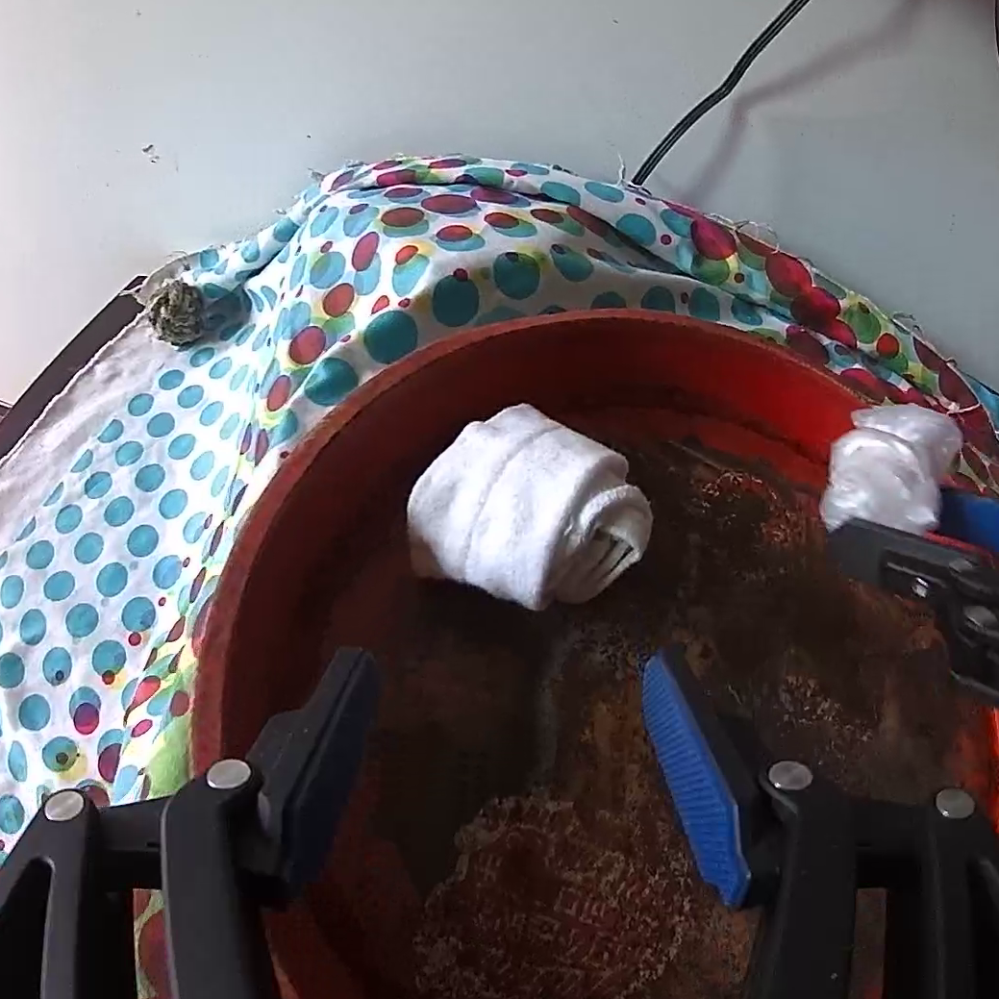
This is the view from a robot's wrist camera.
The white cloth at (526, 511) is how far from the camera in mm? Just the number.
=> 162
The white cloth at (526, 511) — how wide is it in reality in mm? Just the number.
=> 69
